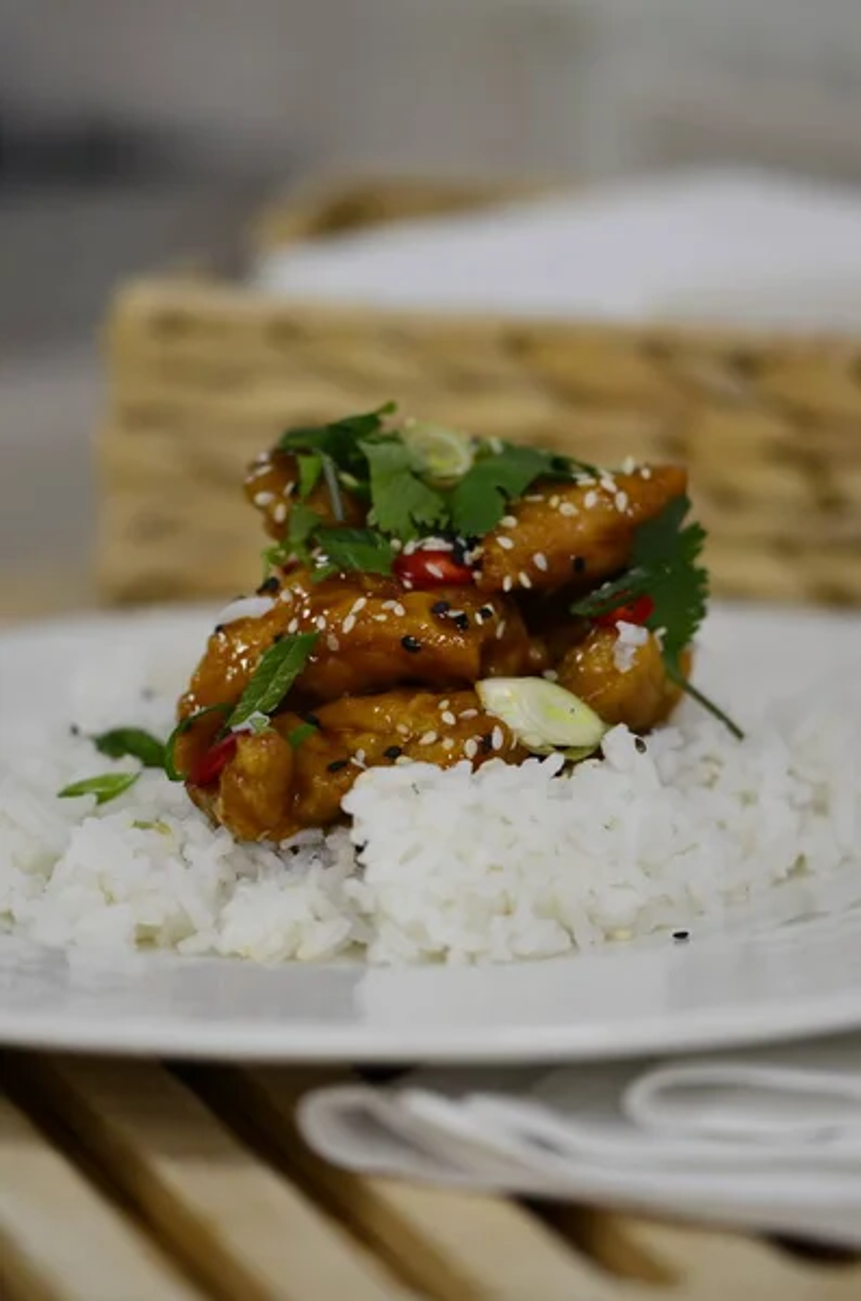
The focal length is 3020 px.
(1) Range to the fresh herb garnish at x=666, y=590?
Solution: 26.6 inches
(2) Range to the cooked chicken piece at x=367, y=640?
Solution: 25.3 inches
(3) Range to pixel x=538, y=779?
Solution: 24.7 inches
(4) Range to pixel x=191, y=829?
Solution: 25.2 inches
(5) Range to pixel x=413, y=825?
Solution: 24.1 inches
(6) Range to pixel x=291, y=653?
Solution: 25.2 inches
